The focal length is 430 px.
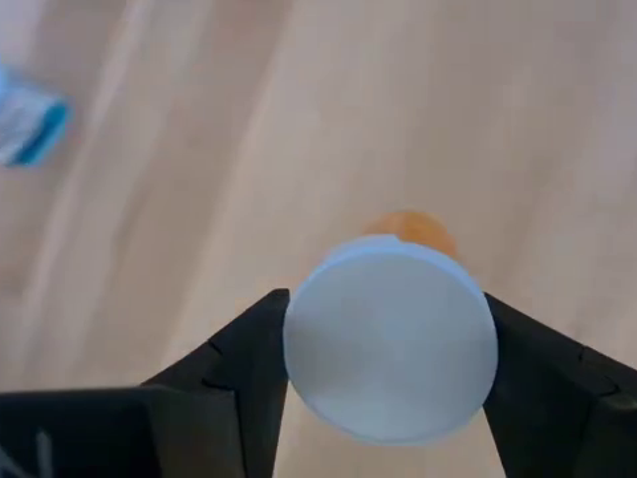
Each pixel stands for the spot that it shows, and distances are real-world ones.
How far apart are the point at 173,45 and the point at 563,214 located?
264 millimetres

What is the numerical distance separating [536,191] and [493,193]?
2.8cm

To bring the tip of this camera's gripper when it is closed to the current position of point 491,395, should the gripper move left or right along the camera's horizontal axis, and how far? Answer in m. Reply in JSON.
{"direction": "right", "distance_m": 0.020}

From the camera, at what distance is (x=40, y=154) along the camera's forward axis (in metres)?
0.270

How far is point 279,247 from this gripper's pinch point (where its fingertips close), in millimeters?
167

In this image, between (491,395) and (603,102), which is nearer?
(491,395)

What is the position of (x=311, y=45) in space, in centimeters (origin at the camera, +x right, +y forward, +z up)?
(-0.4, 26.4, 11.8)

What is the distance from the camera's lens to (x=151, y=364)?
0.276 m

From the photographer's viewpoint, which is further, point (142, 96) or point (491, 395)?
point (142, 96)

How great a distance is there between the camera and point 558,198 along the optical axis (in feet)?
0.852

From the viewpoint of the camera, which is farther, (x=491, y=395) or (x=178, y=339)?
(x=178, y=339)

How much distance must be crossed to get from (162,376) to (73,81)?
26.8 centimetres

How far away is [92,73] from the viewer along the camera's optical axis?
10.67 inches

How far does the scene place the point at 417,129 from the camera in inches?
10.34

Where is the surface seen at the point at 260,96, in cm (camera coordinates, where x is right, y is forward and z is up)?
(-3.5, 26.7, 8.8)

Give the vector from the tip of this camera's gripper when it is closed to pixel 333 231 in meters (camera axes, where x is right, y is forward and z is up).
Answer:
(-0.007, 0.159, 0.025)

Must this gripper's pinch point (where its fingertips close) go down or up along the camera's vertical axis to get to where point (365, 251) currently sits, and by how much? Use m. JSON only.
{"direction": "up", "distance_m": 0.018}

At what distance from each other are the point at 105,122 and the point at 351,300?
24.6 centimetres

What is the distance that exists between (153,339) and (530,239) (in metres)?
0.245

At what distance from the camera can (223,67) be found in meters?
0.267

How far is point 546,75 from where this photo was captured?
0.844ft

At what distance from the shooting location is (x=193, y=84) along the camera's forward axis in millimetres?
268

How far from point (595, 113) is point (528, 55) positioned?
0.055 meters

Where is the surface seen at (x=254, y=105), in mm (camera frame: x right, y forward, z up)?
(-39, 267, 82)

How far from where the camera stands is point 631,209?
0.258 meters
